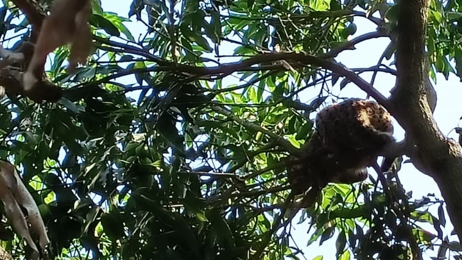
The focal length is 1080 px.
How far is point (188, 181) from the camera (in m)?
3.491
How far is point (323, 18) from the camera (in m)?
4.111
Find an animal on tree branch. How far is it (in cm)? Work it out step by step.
Pixel: (342, 146)
Edge pixels: (291, 192), (386, 111)
Apparent size = sqrt((386 - 291)**2 + (192 - 111)**2) = 125 px
Real size ~ 45.0 cm
Depth = focal length * real size / apparent size = 1080 * 45.0 / 125 = 388.8 cm
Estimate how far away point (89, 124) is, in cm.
329.1
